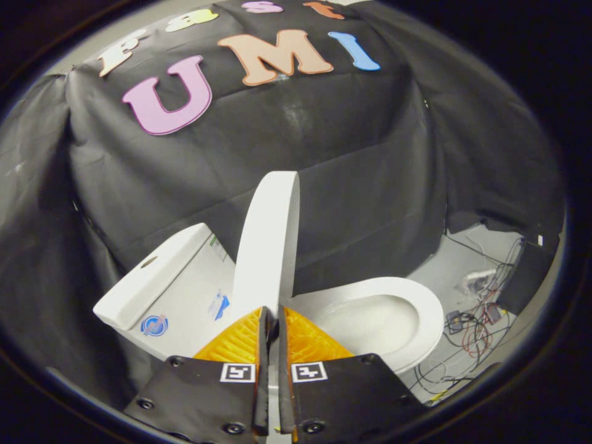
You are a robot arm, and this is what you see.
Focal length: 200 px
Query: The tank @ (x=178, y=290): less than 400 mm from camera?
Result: yes
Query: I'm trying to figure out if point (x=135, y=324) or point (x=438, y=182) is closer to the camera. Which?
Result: point (x=135, y=324)
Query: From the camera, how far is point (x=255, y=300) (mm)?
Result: approximately 131 mm
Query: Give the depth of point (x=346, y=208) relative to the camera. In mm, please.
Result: approximately 715 mm
